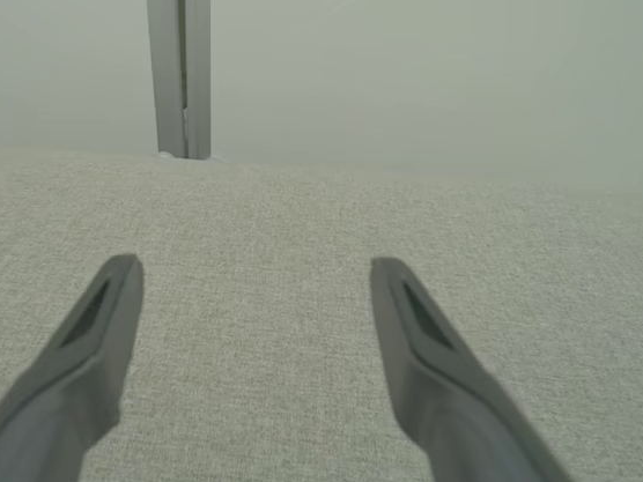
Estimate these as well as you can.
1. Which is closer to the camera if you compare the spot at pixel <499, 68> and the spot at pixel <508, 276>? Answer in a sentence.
That would be the spot at pixel <508, 276>.
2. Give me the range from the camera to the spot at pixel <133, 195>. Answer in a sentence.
The spot at pixel <133, 195> sits about 15.3 in away.
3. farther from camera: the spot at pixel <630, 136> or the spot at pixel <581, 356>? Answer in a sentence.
The spot at pixel <630, 136> sits farther back.
